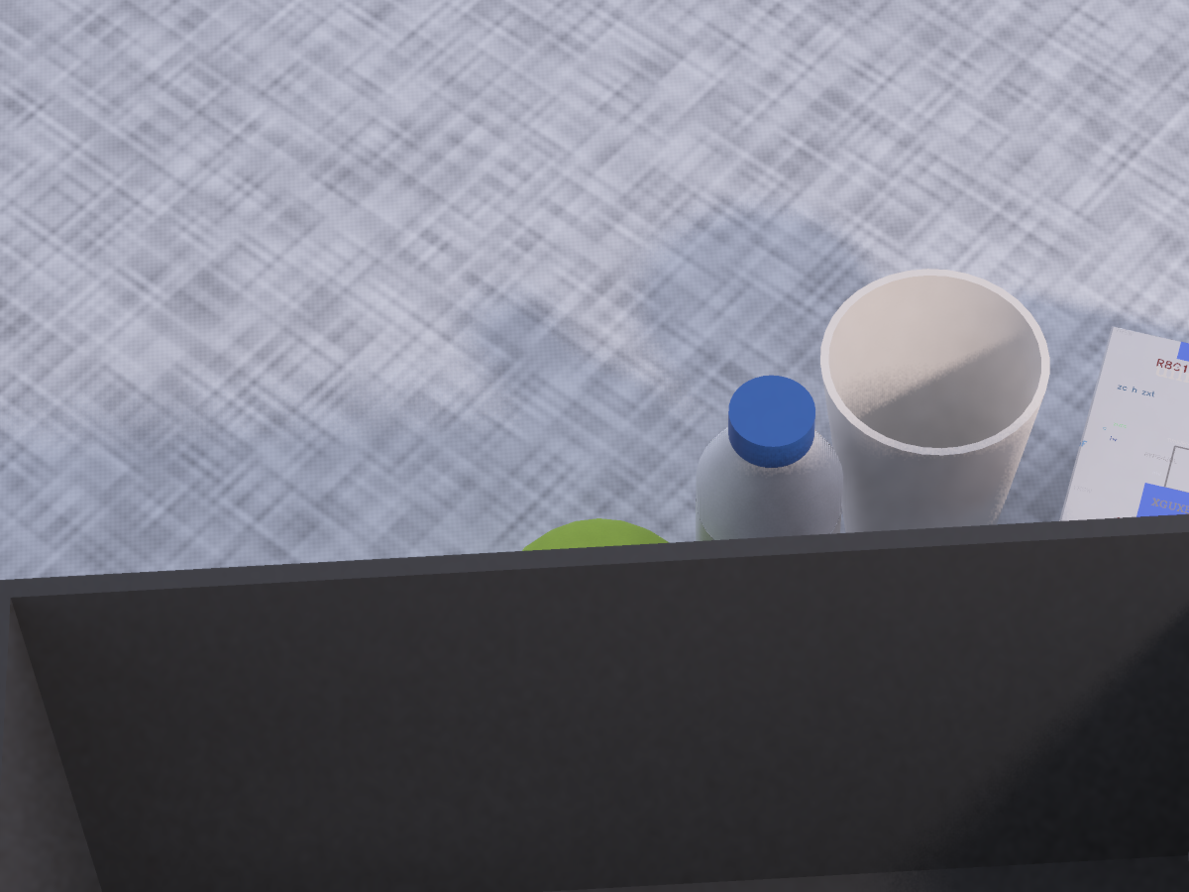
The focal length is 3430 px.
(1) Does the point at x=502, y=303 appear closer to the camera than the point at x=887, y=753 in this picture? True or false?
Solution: false
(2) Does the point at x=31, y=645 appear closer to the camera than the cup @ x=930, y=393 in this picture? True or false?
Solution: true
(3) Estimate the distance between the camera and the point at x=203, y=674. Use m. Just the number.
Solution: 1.093
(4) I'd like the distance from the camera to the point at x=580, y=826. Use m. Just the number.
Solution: 1.190
